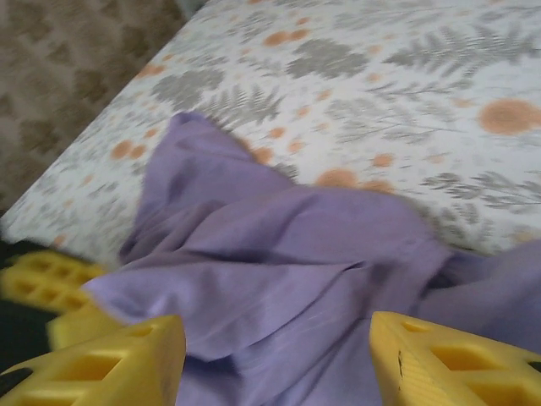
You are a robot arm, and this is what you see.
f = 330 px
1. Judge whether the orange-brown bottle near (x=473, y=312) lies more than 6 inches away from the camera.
I don't see any orange-brown bottle in this image.
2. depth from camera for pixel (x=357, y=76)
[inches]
It's about 16.3 inches away.
